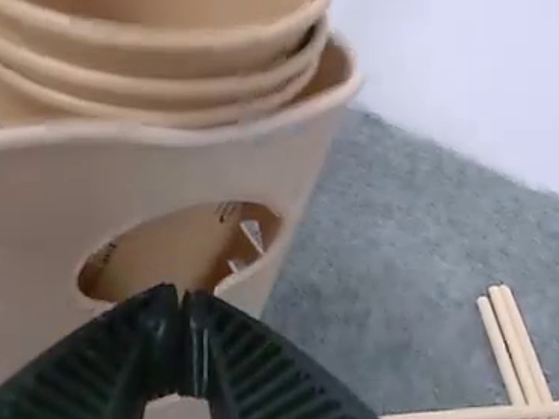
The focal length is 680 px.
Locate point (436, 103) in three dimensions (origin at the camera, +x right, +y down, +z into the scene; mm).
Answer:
(100, -69, 449)

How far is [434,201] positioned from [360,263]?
8.3 centimetres

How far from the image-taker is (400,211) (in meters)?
0.400

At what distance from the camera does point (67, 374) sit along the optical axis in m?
0.102

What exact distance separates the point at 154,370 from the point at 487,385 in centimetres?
23.9

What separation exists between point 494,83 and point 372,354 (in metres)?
0.201

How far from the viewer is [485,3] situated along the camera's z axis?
0.404m

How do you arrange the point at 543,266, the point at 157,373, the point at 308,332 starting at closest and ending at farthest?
the point at 157,373
the point at 308,332
the point at 543,266

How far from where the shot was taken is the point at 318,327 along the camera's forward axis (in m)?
0.319

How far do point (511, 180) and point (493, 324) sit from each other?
0.459ft

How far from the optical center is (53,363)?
0.339ft

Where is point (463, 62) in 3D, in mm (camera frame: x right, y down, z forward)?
(112, -90, 428)

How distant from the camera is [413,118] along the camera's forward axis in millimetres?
461

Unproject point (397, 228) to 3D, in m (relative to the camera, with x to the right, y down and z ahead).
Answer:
(0.064, 0.010, 0.388)

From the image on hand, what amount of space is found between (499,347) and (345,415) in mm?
259

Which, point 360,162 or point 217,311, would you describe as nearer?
point 217,311

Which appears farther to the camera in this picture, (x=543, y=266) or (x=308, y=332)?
(x=543, y=266)

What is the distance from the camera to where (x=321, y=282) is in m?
0.341

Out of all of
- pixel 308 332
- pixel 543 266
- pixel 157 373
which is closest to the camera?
pixel 157 373

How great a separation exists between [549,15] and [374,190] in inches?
5.39

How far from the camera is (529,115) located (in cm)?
43.1

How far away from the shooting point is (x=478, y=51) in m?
0.421

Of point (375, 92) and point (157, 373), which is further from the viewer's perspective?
point (375, 92)
